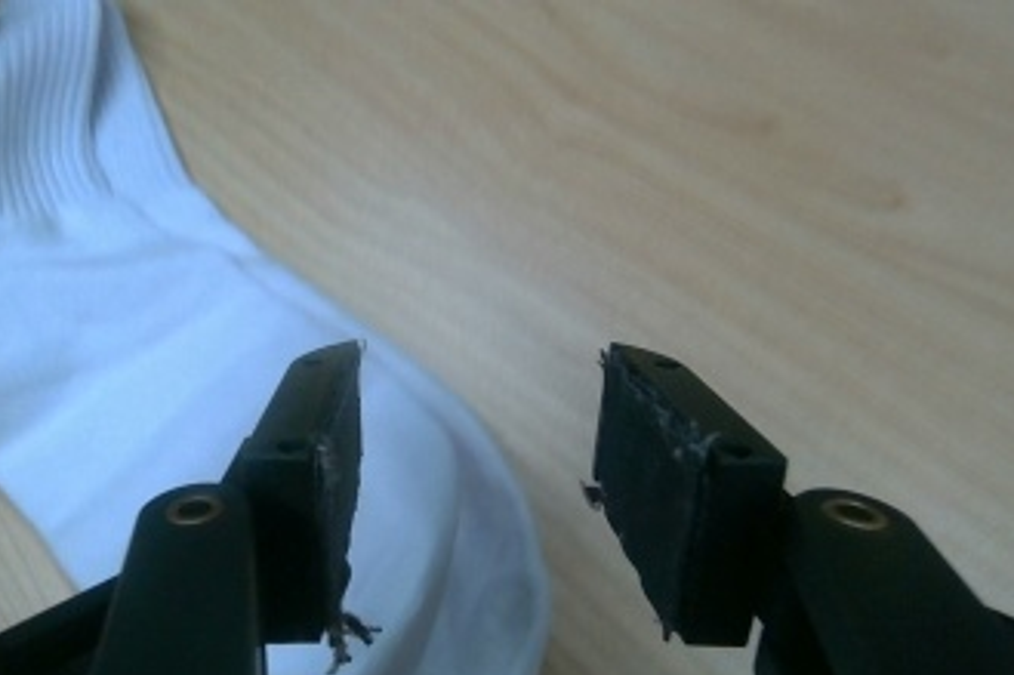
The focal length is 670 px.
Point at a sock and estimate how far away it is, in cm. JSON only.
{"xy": [63, 319], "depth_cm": 18.3}
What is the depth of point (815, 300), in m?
0.180
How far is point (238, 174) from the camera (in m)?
0.209
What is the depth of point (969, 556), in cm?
15.1
